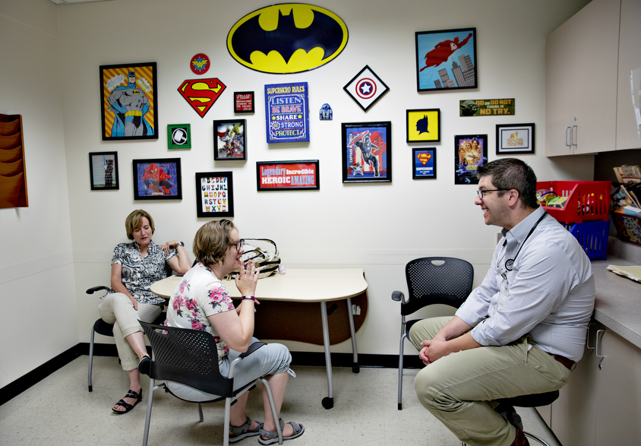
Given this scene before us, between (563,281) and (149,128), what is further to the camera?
(149,128)

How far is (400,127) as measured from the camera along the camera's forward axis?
121 inches

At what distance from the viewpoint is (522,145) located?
2.97 meters

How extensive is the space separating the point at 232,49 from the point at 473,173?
2.06m

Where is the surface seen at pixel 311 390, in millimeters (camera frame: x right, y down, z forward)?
(-61, 1177, 2896)

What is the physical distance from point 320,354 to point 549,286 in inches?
80.1

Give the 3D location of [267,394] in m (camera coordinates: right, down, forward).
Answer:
(-0.28, 0.91, 2.20)

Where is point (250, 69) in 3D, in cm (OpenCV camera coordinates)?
(-54, -119, 319)

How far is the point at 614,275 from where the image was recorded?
2230 mm

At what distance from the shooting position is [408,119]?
10.0 ft

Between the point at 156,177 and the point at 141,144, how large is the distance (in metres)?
0.30

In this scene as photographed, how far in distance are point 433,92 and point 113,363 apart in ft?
10.9

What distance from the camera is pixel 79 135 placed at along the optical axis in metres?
3.45

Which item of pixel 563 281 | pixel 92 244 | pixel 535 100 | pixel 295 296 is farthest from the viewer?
pixel 92 244

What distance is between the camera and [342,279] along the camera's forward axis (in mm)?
2861

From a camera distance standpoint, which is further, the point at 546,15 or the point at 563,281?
the point at 546,15

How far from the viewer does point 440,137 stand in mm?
3039

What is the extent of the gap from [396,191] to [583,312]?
1.61m

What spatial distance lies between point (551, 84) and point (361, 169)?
55.8 inches

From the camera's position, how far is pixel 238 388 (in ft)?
6.48

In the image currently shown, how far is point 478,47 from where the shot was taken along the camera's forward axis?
2.97 metres

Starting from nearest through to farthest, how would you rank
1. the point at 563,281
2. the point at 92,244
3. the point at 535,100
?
the point at 563,281 → the point at 535,100 → the point at 92,244

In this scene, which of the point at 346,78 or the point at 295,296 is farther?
the point at 346,78
